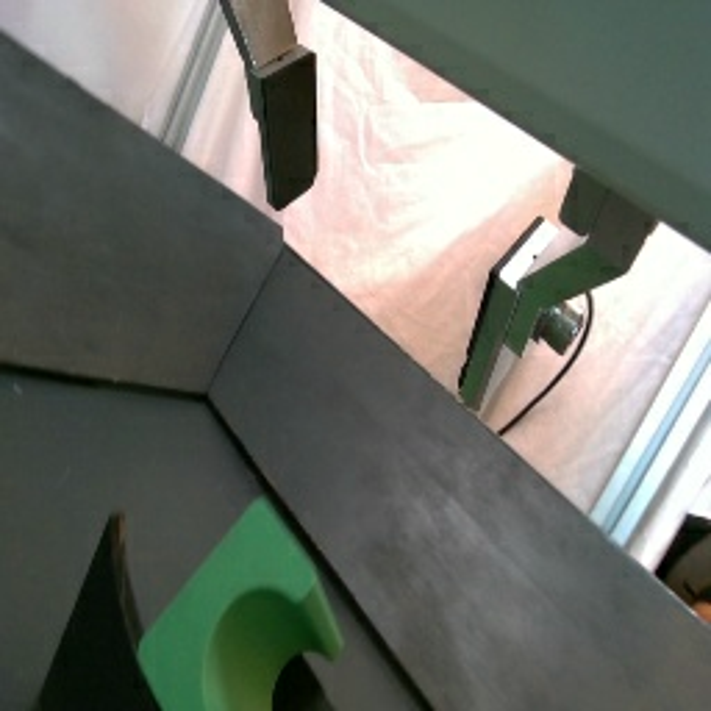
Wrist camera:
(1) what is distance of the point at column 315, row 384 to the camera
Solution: Around 19.3in.
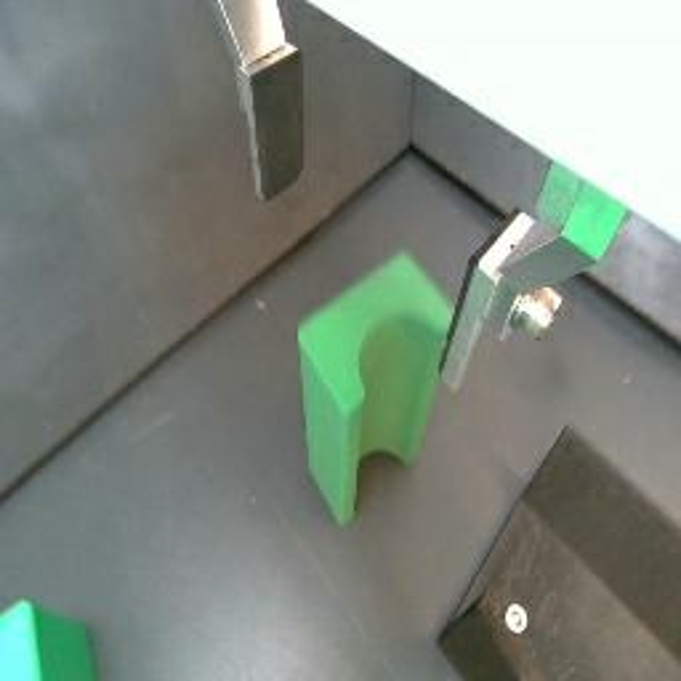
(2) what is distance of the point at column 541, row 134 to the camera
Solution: Around 2.7in.
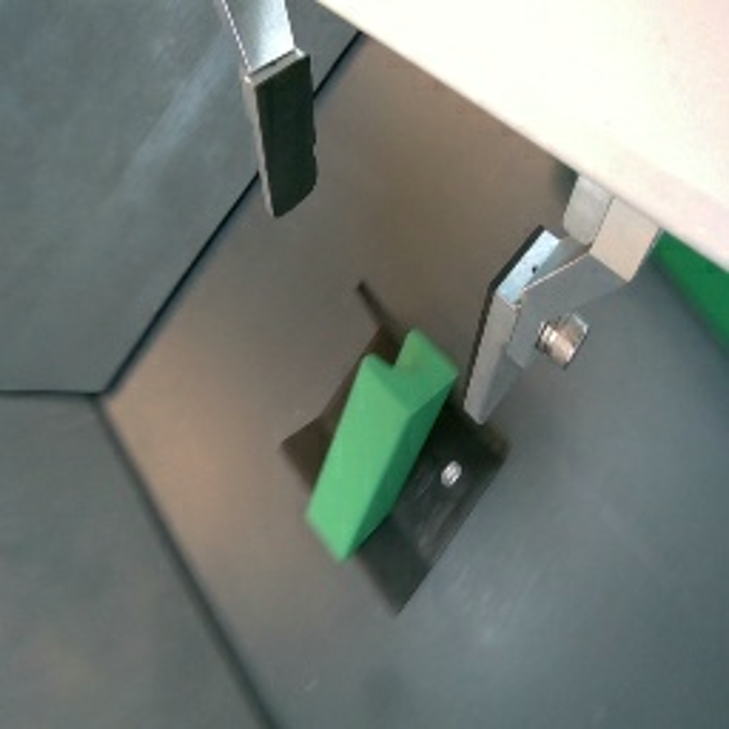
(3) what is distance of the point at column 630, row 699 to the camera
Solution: Around 10.7in.
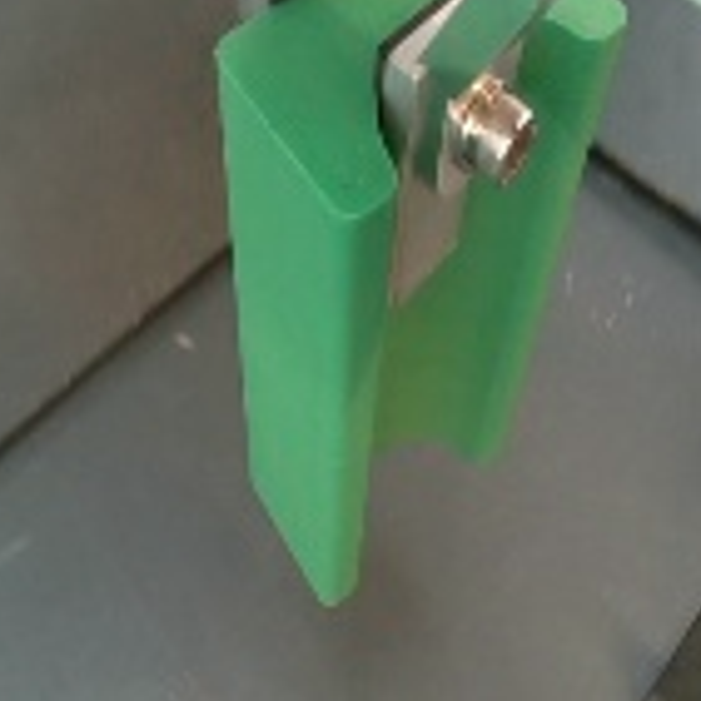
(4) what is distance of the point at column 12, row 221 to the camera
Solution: Around 11.1in.
